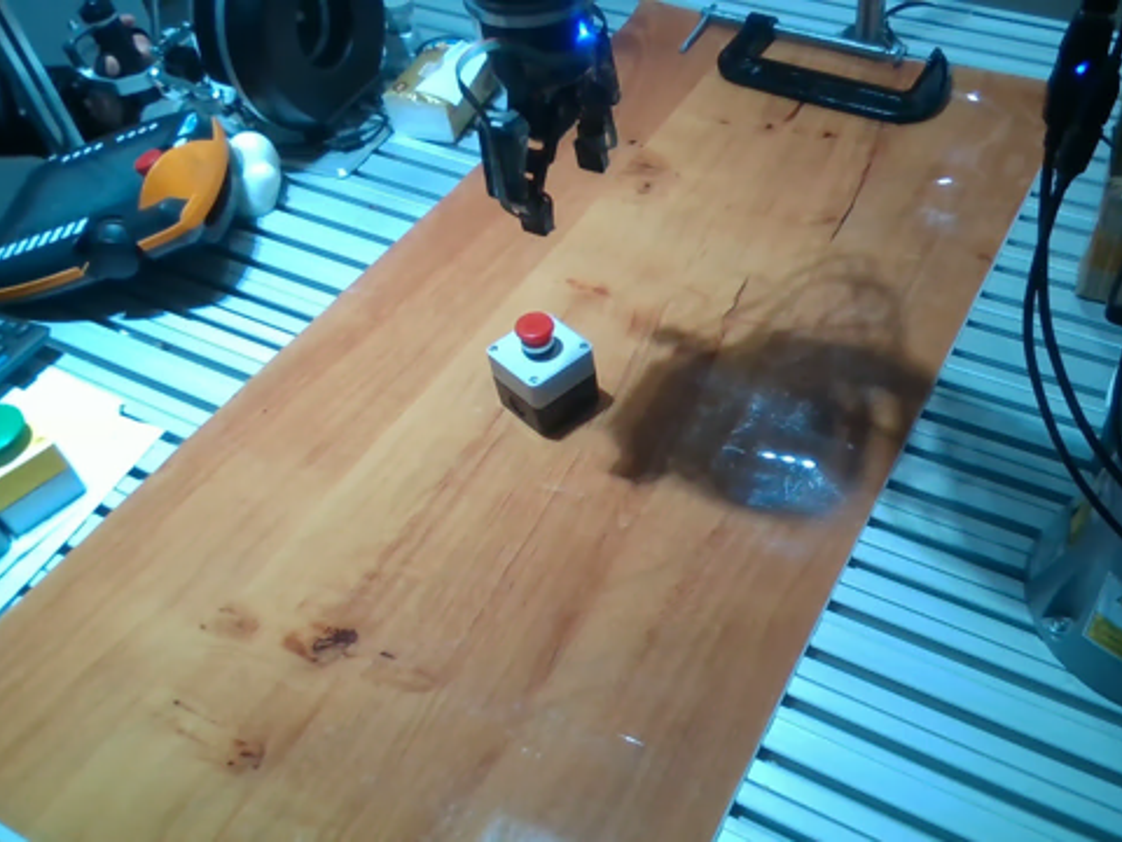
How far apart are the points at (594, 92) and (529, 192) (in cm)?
12.1
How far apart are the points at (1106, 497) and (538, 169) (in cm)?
45.5
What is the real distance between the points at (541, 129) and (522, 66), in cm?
5.1
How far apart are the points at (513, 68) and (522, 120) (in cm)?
3.6
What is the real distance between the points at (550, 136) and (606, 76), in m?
0.088
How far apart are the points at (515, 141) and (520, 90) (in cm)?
3.6
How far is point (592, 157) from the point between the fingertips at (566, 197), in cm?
4.4
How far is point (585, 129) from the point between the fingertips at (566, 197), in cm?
5.5
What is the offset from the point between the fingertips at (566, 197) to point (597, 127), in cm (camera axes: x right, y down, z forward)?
2.5, -5.4, -0.6
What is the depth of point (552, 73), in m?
0.727
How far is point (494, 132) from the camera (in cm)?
73.4
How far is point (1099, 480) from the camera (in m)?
0.723
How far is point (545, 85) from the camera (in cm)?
73.3
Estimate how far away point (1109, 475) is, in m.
0.711
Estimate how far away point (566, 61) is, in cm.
72.5
